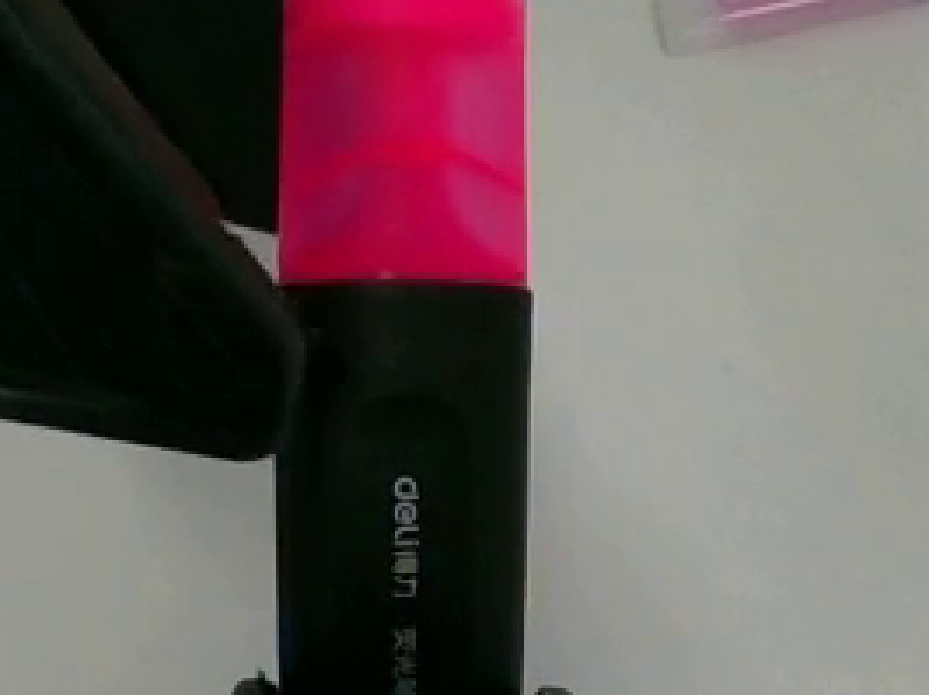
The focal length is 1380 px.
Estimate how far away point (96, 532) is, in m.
0.45
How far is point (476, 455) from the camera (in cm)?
14.4
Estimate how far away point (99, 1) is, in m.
0.17
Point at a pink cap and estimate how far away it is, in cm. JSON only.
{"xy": [406, 61], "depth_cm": 14.1}
